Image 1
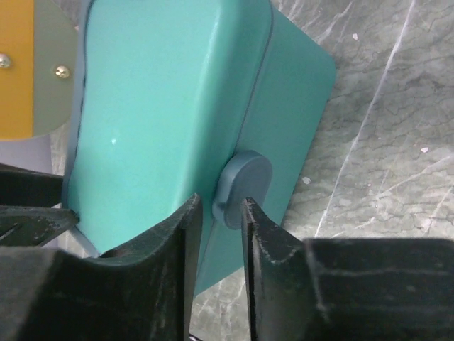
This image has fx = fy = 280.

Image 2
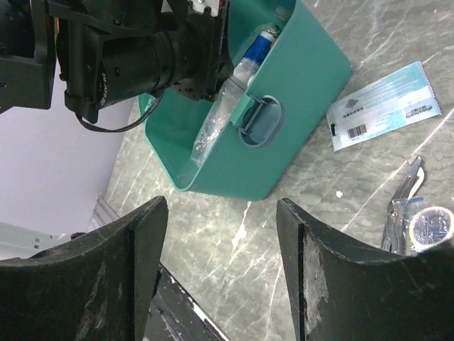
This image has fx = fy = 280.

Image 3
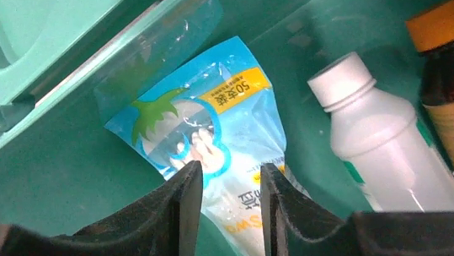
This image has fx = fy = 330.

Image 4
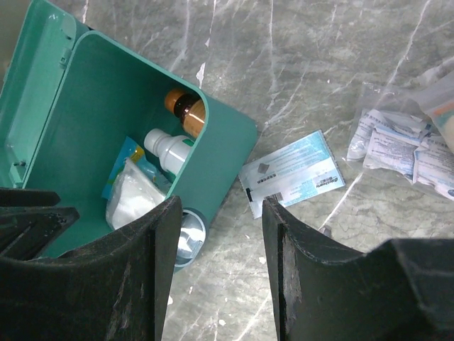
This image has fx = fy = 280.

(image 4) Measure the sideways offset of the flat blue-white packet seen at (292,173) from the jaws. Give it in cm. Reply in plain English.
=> Estimate: 6.5 cm to the right.
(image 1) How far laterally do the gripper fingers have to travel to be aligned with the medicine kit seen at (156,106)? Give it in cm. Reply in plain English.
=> Close to 3.9 cm to the left.
